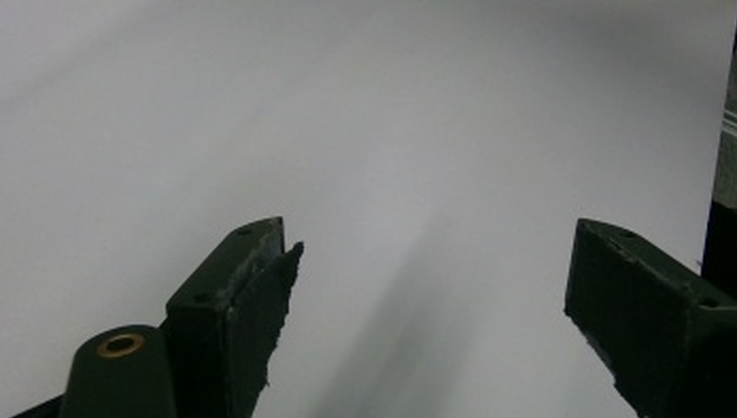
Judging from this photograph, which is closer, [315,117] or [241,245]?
[241,245]

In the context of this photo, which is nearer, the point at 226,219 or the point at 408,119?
the point at 226,219

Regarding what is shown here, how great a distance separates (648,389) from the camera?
7.2cm

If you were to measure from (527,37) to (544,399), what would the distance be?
8.18 inches

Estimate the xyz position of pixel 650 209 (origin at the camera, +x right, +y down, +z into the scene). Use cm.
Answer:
(13.7, 0.0, 21.6)

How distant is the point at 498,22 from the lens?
0.278 metres

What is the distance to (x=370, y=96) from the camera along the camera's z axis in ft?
0.774

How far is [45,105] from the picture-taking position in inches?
8.40

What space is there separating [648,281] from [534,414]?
108 mm

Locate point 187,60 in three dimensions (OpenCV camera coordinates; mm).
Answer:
(-90, -74, 236)

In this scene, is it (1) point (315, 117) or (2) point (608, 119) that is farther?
(2) point (608, 119)

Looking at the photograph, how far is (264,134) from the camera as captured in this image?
0.217m

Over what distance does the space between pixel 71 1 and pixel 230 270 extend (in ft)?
0.813

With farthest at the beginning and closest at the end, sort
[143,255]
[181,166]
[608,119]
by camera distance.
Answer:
[608,119] → [181,166] → [143,255]

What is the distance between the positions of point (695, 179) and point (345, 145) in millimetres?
180

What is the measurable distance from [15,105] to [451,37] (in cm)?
21.8

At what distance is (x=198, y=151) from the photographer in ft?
0.684

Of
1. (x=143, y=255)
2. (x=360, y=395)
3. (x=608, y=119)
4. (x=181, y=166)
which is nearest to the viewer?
(x=360, y=395)

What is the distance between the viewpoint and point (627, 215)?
213mm

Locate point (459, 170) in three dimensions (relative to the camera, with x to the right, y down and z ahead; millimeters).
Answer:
(43, -18, 217)

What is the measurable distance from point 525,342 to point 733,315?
118 millimetres

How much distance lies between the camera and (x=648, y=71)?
27.0cm

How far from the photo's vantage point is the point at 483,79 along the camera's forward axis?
0.251 m
